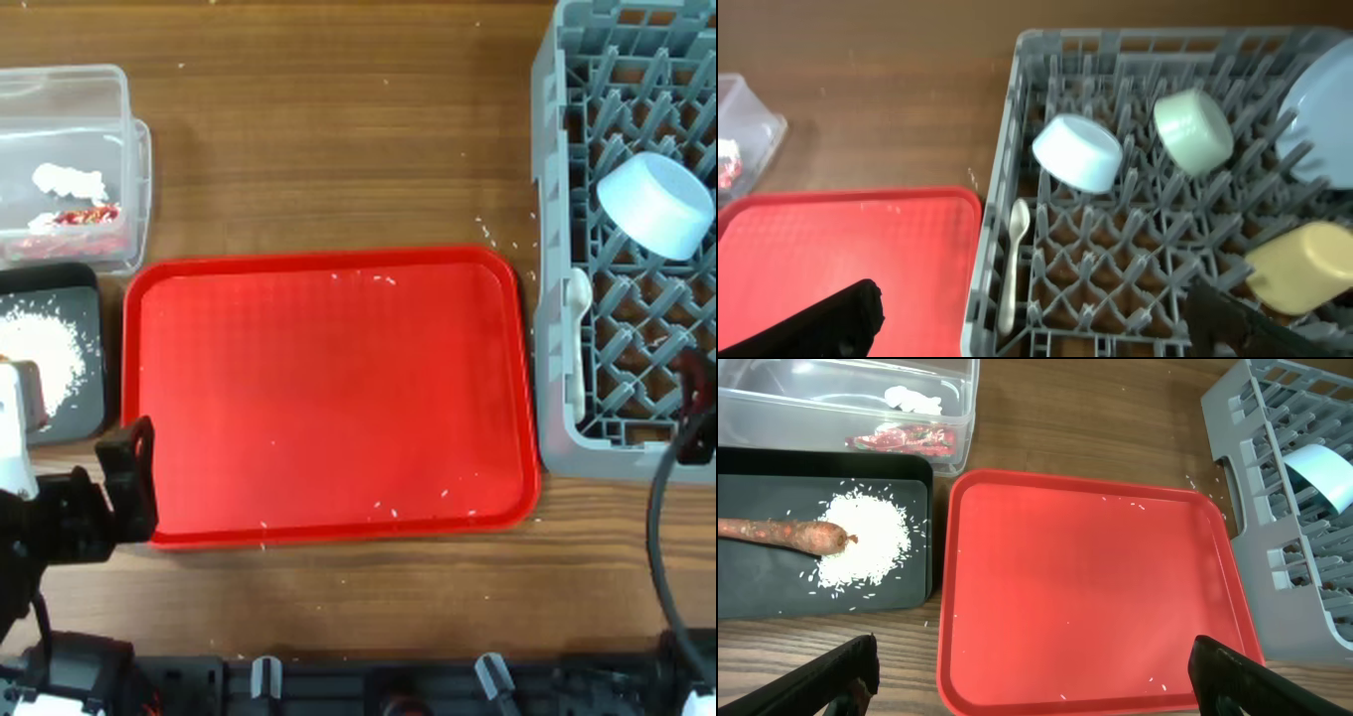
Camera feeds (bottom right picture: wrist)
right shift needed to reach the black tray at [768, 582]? No.
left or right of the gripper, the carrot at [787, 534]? Left.
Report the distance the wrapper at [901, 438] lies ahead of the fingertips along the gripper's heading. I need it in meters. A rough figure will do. ~0.31 m.
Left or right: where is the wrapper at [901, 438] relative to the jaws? Left.
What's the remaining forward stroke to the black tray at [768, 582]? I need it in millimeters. ~209 mm.
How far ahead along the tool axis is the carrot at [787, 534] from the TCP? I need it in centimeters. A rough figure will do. ~23 cm.
